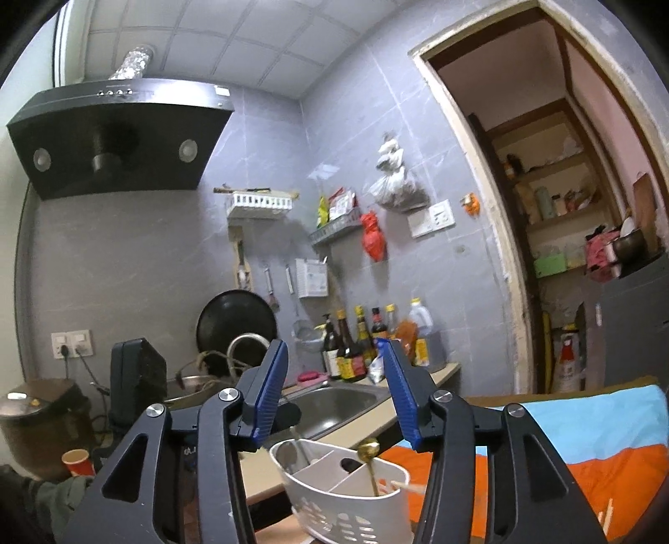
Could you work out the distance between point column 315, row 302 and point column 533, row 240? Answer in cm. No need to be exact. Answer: I get 171 cm.
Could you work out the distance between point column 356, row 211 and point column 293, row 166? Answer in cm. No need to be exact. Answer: I get 45 cm.
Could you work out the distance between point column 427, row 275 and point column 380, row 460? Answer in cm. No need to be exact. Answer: I get 74 cm.
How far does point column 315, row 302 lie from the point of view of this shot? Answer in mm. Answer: Approximately 1120 mm.
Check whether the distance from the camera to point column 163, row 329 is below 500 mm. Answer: Nope.
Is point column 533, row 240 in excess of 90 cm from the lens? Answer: Yep.
